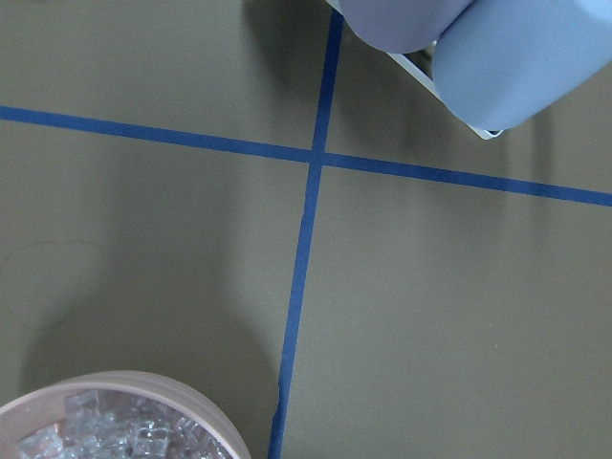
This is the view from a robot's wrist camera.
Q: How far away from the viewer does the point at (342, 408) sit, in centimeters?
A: 35cm
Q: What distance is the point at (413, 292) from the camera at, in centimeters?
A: 35cm
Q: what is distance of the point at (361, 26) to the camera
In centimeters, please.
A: 27cm
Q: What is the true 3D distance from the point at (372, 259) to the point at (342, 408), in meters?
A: 0.12m
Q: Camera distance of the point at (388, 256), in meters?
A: 0.35m
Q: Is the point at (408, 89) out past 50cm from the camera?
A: No
